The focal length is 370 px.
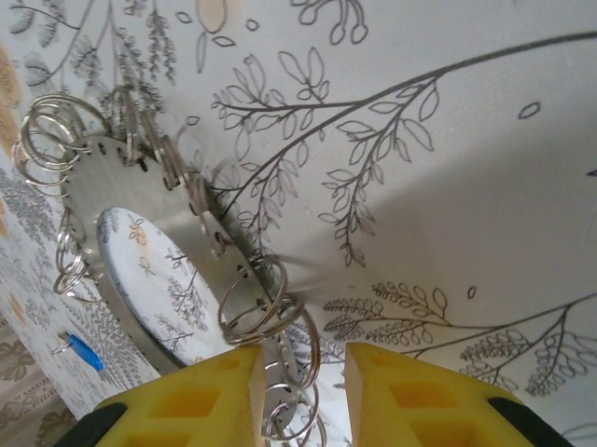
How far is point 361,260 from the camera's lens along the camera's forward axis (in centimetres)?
8.2

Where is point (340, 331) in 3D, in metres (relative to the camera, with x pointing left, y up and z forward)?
(-0.011, -0.029, 0.097)

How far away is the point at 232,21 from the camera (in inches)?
2.95

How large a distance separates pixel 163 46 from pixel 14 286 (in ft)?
1.309

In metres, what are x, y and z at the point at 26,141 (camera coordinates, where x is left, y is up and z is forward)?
(0.113, 0.034, 0.148)

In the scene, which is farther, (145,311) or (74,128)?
(145,311)

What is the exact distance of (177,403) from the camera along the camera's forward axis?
70 millimetres

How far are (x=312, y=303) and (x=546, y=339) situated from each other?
53mm

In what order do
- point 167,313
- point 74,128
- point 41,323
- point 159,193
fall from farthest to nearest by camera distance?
point 41,323 → point 167,313 → point 74,128 → point 159,193

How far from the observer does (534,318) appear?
6.4cm

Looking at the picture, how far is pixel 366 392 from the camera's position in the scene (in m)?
0.068

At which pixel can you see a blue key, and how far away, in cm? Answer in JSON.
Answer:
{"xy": [85, 351], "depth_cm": 29.1}

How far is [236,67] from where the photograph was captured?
79mm

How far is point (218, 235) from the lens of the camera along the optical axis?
0.340ft

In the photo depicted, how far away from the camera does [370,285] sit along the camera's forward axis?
0.084 meters

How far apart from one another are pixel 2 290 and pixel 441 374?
0.539 meters

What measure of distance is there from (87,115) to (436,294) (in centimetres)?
12.8
